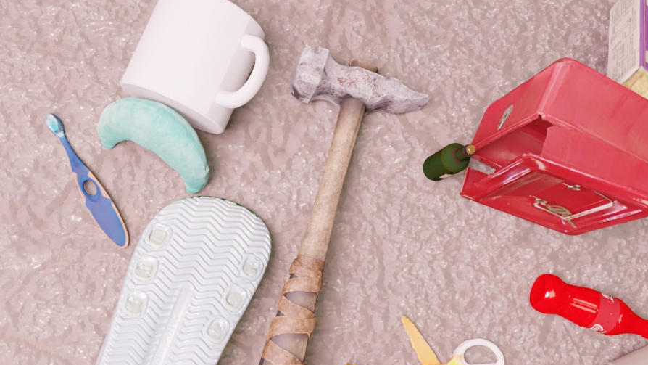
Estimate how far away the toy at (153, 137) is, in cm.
55.6
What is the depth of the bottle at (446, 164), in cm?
56.6
